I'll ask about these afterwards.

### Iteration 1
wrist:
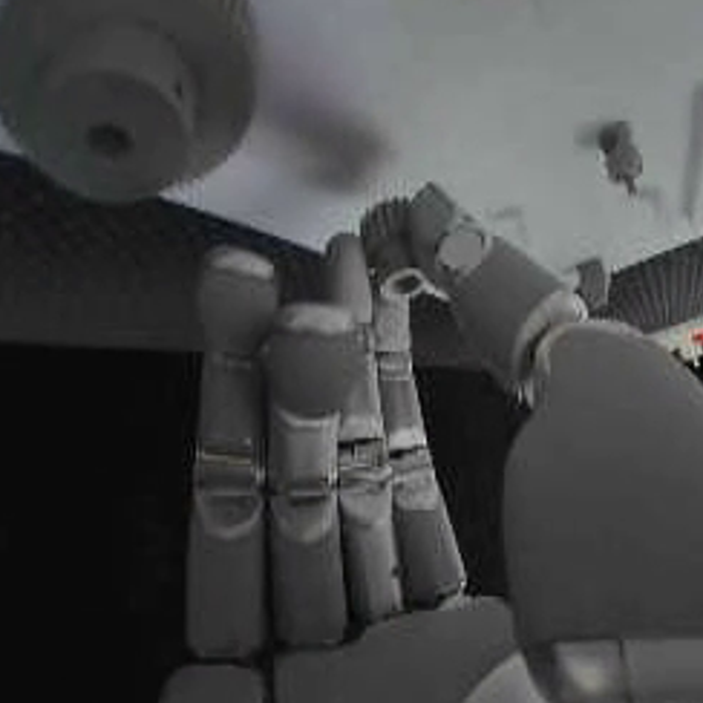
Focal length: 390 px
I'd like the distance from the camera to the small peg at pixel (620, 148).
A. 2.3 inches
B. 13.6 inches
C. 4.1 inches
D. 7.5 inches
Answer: C. 4.1 inches

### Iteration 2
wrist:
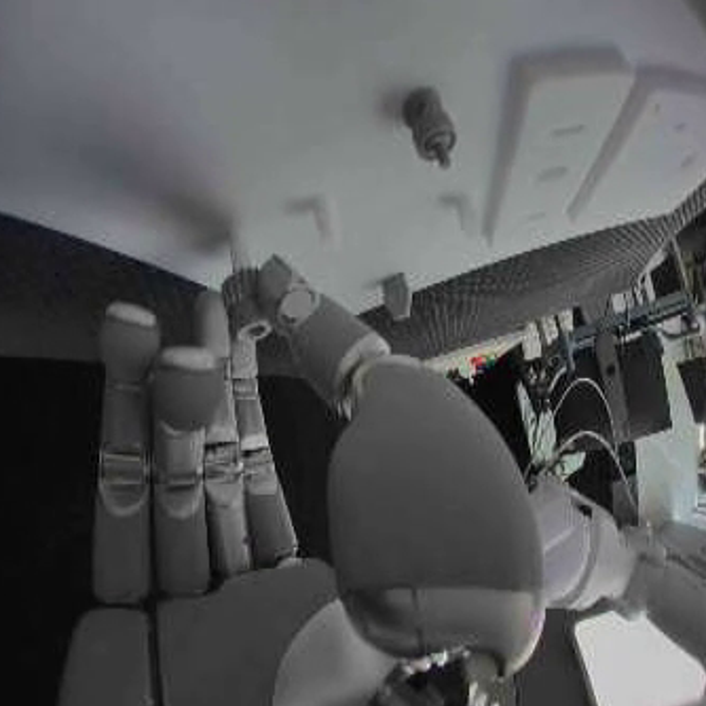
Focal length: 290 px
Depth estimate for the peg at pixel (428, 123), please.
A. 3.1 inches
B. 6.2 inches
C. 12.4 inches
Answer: A. 3.1 inches
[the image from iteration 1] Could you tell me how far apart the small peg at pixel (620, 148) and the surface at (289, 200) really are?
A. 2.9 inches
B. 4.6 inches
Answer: B. 4.6 inches
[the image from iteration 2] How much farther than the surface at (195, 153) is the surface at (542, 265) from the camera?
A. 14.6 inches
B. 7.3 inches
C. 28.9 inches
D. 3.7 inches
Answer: B. 7.3 inches

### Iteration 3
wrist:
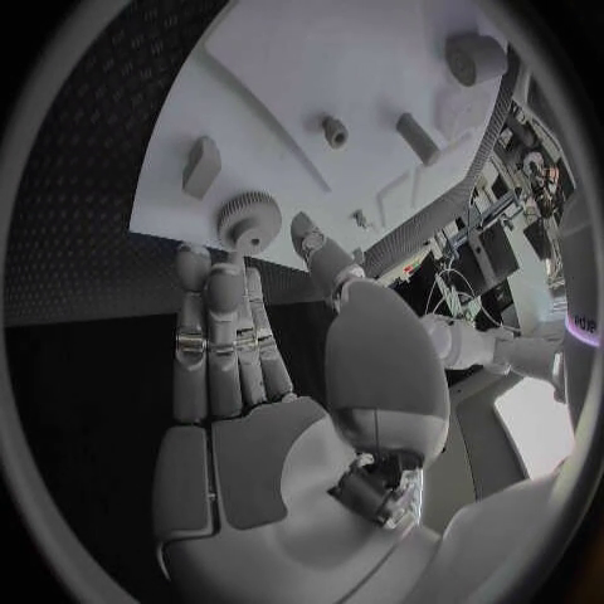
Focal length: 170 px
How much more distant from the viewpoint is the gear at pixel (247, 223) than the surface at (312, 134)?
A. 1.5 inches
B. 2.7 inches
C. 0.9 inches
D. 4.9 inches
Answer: A. 1.5 inches
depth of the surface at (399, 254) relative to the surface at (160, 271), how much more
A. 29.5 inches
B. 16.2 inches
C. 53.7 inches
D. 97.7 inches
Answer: B. 16.2 inches
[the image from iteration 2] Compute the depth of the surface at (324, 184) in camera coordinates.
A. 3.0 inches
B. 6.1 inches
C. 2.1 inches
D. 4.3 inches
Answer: D. 4.3 inches
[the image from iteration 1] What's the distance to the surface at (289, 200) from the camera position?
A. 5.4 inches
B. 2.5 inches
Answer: A. 5.4 inches
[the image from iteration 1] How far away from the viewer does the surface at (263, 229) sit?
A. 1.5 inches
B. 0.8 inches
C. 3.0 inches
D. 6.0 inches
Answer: D. 6.0 inches
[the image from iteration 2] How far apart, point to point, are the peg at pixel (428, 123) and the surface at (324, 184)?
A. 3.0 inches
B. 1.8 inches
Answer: B. 1.8 inches
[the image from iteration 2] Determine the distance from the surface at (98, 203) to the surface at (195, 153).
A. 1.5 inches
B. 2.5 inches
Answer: A. 1.5 inches
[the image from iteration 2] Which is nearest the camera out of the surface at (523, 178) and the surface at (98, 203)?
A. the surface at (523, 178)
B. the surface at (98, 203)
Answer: B. the surface at (98, 203)
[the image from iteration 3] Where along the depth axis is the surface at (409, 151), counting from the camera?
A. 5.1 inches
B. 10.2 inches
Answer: A. 5.1 inches
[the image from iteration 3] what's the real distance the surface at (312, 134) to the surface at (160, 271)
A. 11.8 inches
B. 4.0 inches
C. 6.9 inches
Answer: C. 6.9 inches
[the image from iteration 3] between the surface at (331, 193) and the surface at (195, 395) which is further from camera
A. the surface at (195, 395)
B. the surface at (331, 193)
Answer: B. the surface at (331, 193)
